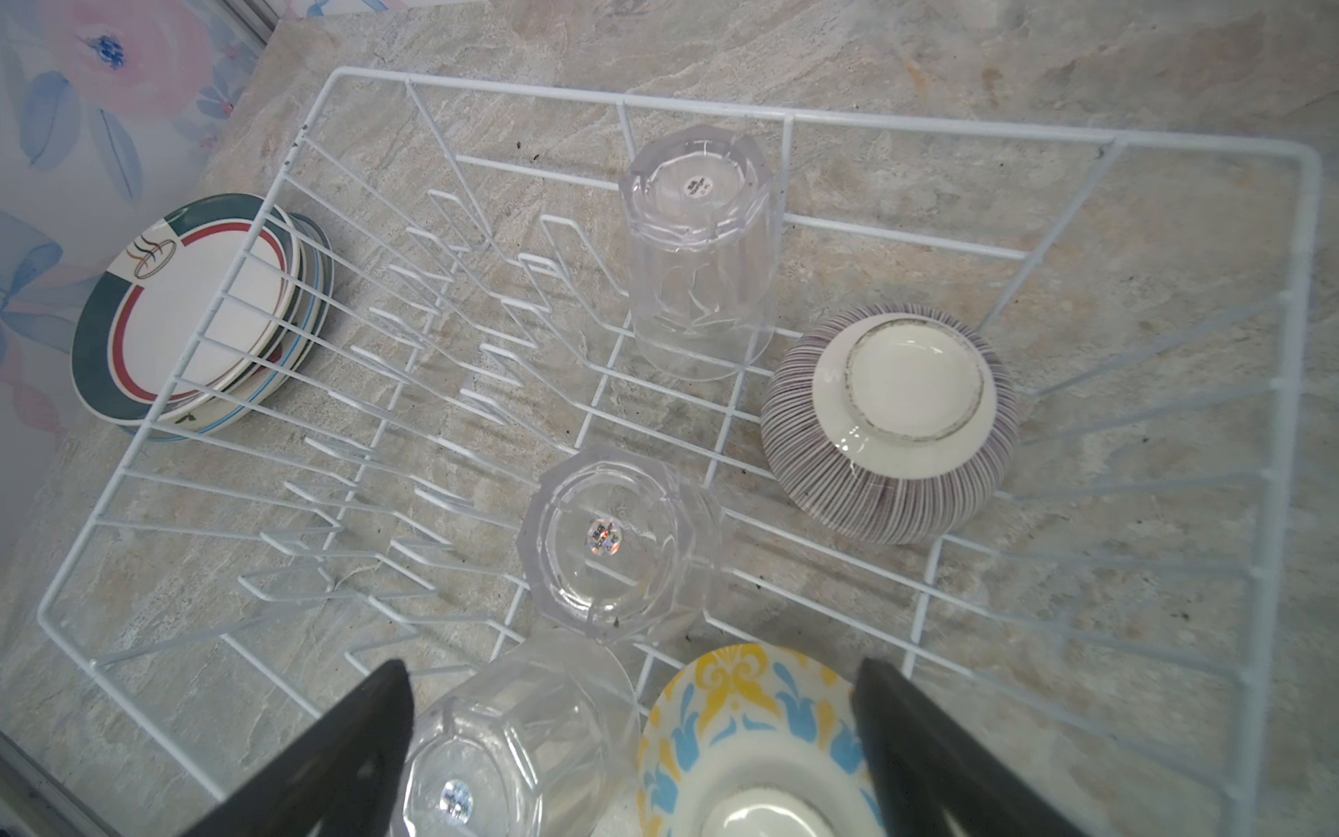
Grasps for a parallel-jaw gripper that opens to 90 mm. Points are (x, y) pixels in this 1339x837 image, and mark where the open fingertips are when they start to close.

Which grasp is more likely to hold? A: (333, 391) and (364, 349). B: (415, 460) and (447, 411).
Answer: B

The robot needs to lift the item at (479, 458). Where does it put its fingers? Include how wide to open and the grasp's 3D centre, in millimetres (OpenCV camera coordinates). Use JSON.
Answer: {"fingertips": [[421, 459], [441, 414]], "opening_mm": 34, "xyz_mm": [-146, 12, 342]}

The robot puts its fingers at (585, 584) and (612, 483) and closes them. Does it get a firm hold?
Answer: No

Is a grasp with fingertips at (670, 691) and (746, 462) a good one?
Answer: No

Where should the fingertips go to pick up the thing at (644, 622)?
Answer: [[609, 664], [649, 437]]

